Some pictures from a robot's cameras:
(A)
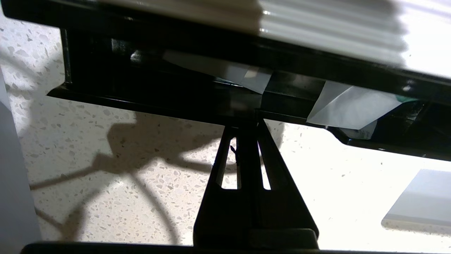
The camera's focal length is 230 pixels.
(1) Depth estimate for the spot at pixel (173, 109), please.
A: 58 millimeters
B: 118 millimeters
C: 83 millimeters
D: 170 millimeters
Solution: B
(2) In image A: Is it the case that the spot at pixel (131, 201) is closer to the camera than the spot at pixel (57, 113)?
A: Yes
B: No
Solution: B
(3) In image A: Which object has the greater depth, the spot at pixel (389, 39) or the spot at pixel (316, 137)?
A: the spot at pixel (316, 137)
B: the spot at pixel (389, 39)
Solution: A
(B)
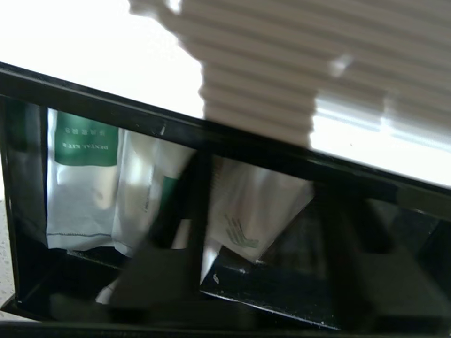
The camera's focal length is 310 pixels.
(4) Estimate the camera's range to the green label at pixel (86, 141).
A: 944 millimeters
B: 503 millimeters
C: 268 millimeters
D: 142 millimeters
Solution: D
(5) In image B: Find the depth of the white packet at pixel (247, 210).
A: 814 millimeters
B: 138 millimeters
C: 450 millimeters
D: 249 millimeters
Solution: B
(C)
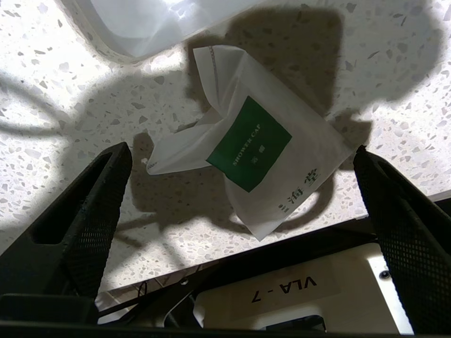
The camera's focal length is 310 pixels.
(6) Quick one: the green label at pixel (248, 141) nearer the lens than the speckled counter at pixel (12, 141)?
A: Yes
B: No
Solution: A
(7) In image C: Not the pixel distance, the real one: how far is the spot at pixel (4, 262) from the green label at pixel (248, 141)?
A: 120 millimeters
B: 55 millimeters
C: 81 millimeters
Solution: C
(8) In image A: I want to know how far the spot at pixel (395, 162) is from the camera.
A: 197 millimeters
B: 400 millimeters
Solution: A
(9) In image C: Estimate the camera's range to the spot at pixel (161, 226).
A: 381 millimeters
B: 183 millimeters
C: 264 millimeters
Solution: B
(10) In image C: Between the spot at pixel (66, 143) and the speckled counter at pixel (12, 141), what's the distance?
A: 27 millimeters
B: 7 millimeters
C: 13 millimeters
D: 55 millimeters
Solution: A
